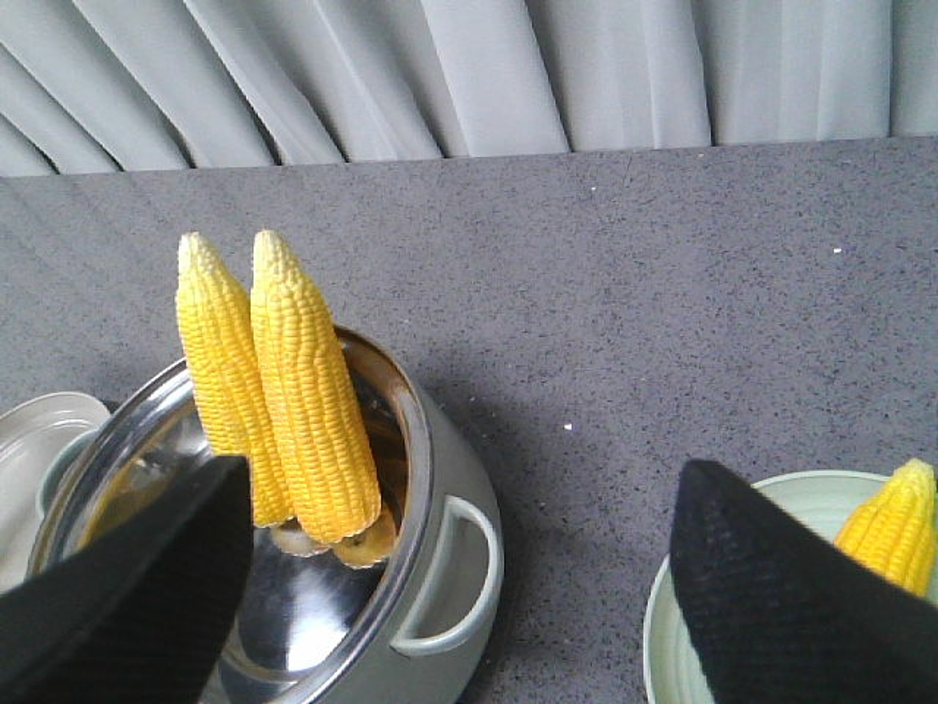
Query: Along the tool's pointing axis, how far past the tip is the pot? (Unit: millimeters)
Result: The pot: 227 mm.
Query: In the wrist cam, what up/down offset separates the end effector's pointing axis from the pot? (Unit: millimeters)
Result: Should be 237 mm down.
Query: Left or right of the gripper: the pot?
Result: Left, judging by the image.
